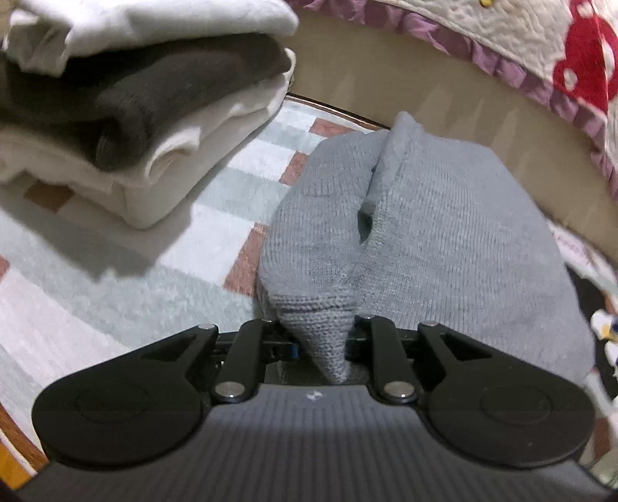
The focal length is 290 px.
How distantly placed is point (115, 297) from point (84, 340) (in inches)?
1.52

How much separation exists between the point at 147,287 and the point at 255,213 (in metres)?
0.112

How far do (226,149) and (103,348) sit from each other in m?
0.214

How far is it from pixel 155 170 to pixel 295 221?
9.2cm

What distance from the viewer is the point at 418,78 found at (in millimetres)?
411

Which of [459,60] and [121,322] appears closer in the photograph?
[121,322]

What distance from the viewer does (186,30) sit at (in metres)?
0.131

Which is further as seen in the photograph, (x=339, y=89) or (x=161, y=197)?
(x=339, y=89)

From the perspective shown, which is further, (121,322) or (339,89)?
(339,89)

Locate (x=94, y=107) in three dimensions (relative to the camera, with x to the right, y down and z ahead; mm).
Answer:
(-108, -65, 101)

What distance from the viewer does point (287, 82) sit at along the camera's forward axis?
1.355 ft

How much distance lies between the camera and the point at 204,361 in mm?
76

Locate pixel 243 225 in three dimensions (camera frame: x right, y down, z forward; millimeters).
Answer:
(-57, -11, 234)

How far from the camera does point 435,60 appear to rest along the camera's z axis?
0.380 metres

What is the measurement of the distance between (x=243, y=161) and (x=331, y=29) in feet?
0.996

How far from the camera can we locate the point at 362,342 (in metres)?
0.094

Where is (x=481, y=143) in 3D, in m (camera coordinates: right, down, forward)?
(0.312, -0.177, 0.446)

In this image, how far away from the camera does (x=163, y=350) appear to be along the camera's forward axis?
0.073 metres

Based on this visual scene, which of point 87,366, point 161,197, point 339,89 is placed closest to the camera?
point 87,366

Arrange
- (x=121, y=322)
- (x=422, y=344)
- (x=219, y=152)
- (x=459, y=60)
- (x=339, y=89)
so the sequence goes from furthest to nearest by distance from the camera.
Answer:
(x=339, y=89) > (x=459, y=60) > (x=219, y=152) > (x=121, y=322) > (x=422, y=344)

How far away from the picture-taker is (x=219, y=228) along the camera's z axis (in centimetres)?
22.5

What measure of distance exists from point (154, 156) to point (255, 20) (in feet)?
0.497

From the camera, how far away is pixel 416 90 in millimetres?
427
